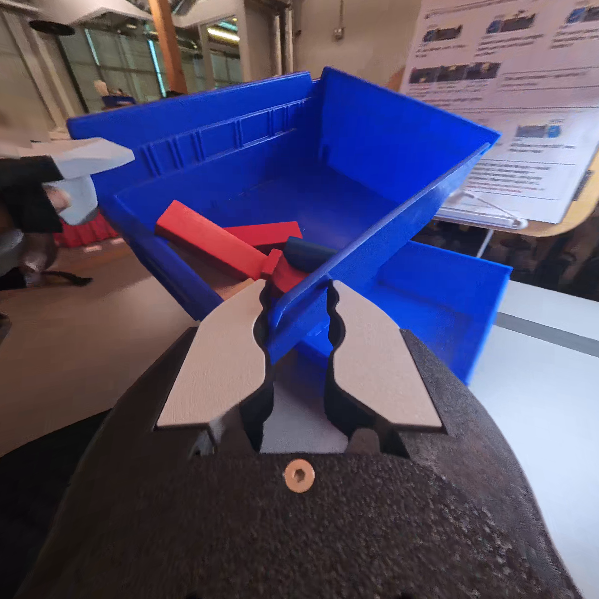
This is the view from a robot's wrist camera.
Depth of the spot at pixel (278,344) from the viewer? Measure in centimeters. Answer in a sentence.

The distance between the lens and the spot at pixel (278,344) is 15.9 centimeters.

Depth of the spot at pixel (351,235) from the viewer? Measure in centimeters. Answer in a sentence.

The distance between the lens and the spot at pixel (351,235) is 28.2 centimeters.

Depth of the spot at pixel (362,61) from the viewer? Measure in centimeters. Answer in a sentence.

The distance between the lens and the spot at pixel (362,61) is 374.9 centimeters.

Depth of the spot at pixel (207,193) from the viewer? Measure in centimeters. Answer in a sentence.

The distance between the lens and the spot at pixel (207,193) is 27.1 centimeters.

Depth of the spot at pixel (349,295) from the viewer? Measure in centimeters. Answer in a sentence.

The distance between the lens and the spot at pixel (349,295) is 11.3 centimeters.

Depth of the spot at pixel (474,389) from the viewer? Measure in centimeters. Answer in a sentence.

The distance between the lens and the spot at pixel (474,389) is 33.0 centimeters.

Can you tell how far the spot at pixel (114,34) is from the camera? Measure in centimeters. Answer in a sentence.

The z-distance from the camera to the spot at pixel (114,34) is 458.8 centimeters.

